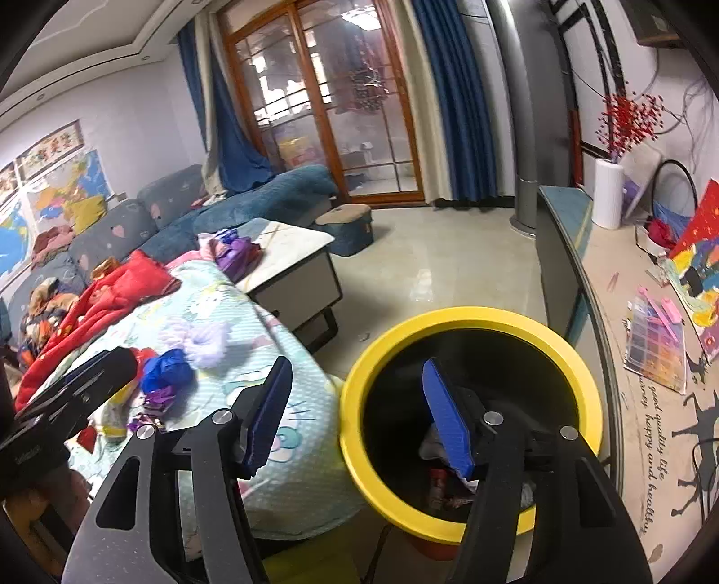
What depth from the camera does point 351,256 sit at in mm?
1683

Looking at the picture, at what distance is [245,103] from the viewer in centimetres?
214.9

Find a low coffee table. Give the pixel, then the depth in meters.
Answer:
(288, 256), 0.862 meters

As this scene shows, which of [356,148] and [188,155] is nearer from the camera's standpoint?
[356,148]

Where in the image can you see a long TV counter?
(629, 315)

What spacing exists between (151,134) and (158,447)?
3.769 meters

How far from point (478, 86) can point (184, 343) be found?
6.402 ft

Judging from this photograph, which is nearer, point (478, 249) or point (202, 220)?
point (478, 249)

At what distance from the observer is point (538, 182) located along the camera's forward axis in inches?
48.02

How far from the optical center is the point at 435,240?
1.609m

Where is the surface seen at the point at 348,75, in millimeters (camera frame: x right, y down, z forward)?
(-73, -1869, 1801)

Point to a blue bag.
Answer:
(166, 366)

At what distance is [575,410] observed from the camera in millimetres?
206

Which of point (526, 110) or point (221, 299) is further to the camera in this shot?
point (526, 110)

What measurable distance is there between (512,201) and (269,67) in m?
2.516

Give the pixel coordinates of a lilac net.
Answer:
(202, 337)

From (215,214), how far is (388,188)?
149.2 centimetres

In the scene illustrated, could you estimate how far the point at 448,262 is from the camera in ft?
4.552

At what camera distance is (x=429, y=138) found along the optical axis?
1630 millimetres

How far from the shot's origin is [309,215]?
208.7 cm

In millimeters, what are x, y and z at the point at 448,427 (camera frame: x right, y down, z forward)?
(30, 44, 81)
